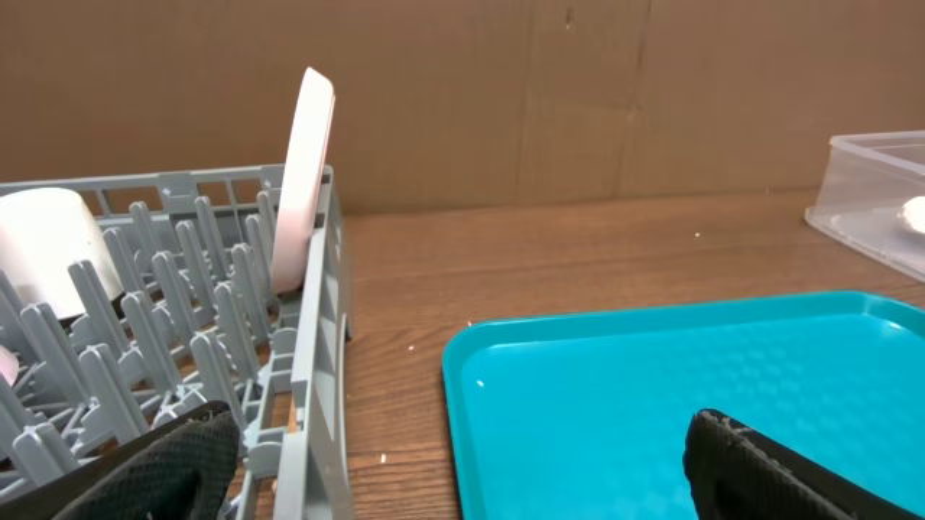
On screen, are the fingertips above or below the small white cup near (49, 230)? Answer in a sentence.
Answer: The fingertips appear below the small white cup near (49, 230) in the photo.
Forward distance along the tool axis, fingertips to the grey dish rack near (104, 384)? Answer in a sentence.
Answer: Along the gripper's pointing direction, the grey dish rack lies ahead of the fingertips by 0.115 metres.
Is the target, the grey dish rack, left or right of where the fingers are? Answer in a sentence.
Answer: Relative to my fingers, the grey dish rack is on my left.
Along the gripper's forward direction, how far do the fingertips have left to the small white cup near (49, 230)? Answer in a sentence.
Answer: The forward distance from the fingertips along the approach axis to the small white cup near (49, 230) is 0.240 metres.
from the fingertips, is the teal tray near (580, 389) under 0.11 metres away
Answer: No
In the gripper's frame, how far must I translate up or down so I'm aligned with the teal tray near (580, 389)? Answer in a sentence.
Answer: The up/down offset of the teal tray near (580, 389) from the tool axis, in the gripper's own frame, is 0.159 metres down.
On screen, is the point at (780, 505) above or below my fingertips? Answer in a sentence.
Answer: In the shot, the point at (780, 505) is below the fingertips.
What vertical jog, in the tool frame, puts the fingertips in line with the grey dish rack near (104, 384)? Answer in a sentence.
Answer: The up/down offset of the grey dish rack near (104, 384) from the tool axis, in the gripper's frame, is 0.090 metres down.
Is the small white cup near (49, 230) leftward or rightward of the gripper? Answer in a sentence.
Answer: The side of the gripper that the small white cup near (49, 230) is on is the left.
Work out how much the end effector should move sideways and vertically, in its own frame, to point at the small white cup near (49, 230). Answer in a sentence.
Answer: To center the small white cup near (49, 230) on the tool axis, the gripper moves 0.299 metres left and 0.056 metres down.
